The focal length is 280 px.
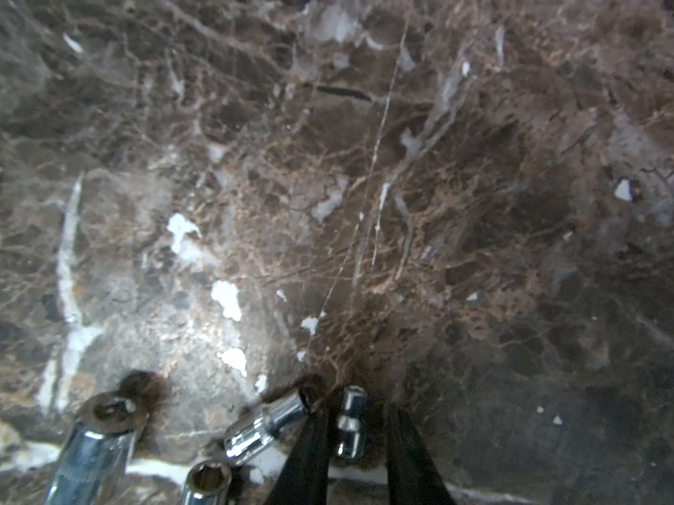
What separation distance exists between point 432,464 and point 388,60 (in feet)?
0.350

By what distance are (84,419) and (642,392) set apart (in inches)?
7.27

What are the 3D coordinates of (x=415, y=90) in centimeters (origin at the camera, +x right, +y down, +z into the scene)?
(2.5, -4.8, 9.1)

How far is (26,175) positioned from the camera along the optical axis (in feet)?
0.306

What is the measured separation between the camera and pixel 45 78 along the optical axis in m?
0.092

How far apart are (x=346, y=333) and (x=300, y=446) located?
0.108ft

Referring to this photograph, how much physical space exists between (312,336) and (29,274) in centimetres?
9.0

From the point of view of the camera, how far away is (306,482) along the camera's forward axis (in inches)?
2.50

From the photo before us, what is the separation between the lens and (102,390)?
0.098 m

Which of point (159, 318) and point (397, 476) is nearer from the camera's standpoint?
point (397, 476)

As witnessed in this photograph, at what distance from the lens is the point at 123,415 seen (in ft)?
0.294

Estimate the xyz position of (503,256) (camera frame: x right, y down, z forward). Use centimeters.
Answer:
(5.7, 0.1, 9.4)

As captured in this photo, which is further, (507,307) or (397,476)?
(507,307)

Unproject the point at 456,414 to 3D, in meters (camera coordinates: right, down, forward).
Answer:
(0.043, 0.054, 0.097)

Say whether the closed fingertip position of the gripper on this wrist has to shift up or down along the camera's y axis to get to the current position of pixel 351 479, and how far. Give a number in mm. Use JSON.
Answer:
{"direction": "down", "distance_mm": 22}

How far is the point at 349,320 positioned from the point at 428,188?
4.9 cm

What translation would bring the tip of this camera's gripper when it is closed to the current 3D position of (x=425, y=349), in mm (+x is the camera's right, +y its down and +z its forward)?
(24, -21, 2)

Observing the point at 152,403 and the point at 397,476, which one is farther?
the point at 152,403

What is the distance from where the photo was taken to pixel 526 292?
0.310 feet

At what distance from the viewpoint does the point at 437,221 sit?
93 mm

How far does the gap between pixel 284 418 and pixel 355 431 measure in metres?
0.023

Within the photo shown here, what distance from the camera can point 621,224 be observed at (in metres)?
0.093

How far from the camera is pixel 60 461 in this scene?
8.4 cm

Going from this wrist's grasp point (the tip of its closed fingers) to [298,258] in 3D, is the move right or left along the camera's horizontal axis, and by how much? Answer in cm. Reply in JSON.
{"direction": "left", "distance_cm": 1.9}

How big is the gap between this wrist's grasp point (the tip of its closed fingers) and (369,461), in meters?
0.017
